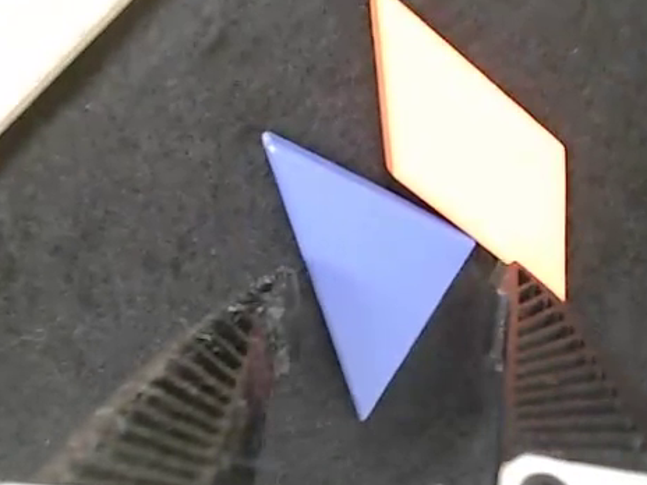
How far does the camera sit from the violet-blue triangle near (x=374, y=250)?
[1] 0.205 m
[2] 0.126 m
2
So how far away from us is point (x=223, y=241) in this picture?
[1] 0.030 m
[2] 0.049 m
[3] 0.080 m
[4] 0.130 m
4
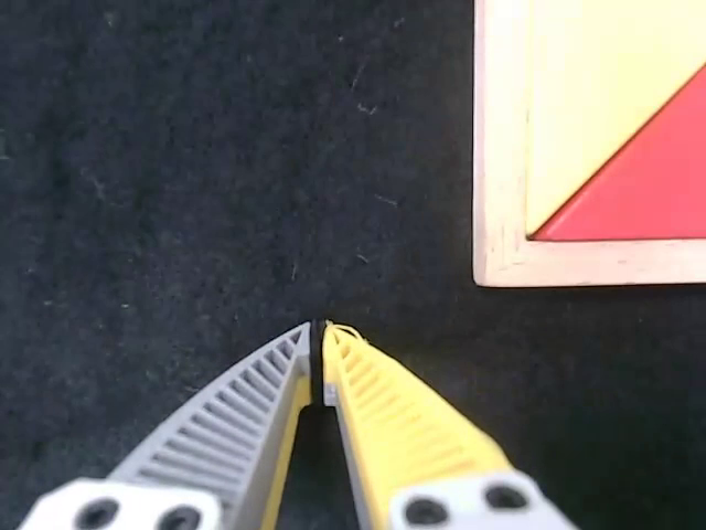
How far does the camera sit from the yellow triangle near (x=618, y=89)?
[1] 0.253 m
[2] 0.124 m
2
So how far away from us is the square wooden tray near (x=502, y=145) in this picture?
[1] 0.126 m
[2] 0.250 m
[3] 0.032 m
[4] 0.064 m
1
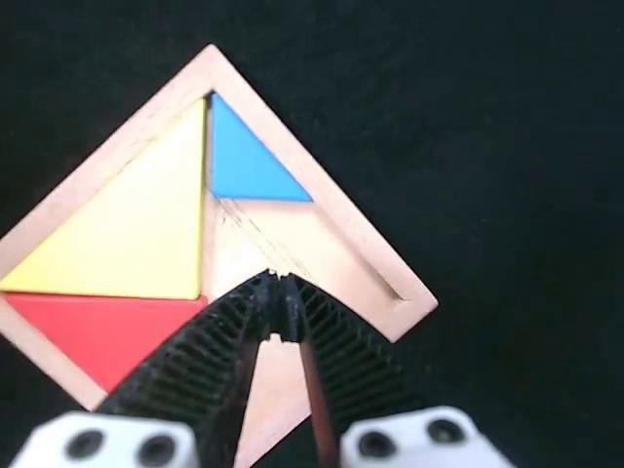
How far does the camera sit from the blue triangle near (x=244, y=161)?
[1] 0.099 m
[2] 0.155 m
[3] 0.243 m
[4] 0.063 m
2
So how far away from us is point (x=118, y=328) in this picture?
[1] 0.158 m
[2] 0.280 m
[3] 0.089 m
1
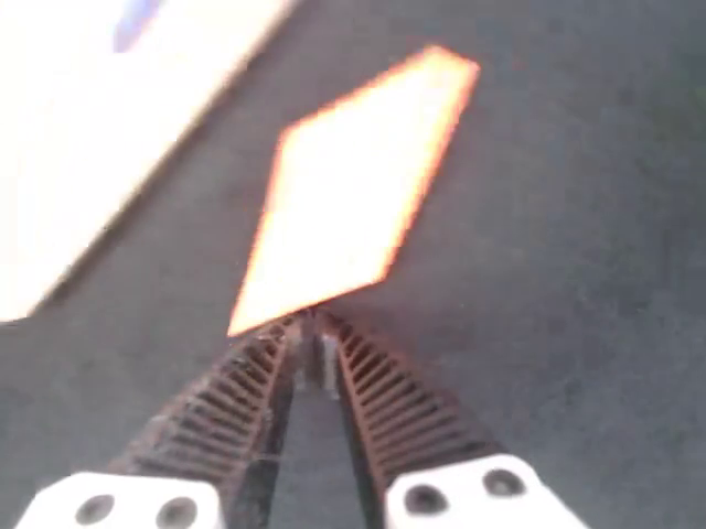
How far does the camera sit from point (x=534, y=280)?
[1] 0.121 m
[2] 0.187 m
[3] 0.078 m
1
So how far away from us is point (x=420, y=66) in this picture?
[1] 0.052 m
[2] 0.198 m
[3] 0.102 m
3
